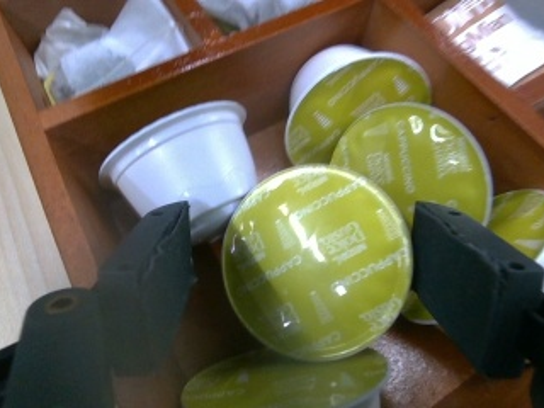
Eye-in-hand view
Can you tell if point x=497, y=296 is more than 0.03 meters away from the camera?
yes
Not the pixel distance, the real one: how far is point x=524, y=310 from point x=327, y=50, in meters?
Just about 0.106 meters.
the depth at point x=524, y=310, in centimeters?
6.4 centimeters, roughly.
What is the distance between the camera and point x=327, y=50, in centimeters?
The depth is 13.5 centimeters.
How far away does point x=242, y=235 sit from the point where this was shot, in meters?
Somewhere near 0.108 meters.
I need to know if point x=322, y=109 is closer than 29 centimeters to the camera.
yes
